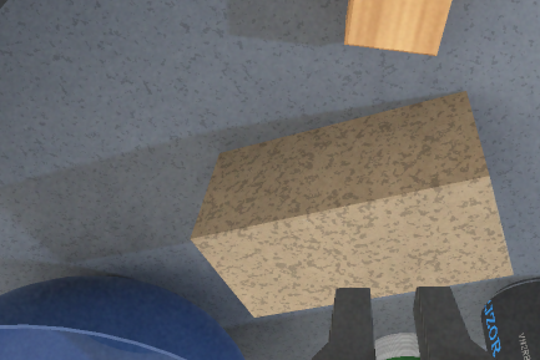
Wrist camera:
the spot at pixel (x=149, y=8) L/R of the fingertips ... left
the spot at pixel (x=8, y=67) L/R of the fingertips ... left
the box at pixel (x=354, y=209) forward offset from the jaw tips along the gripper's pointing direction (cm) ... 5.1
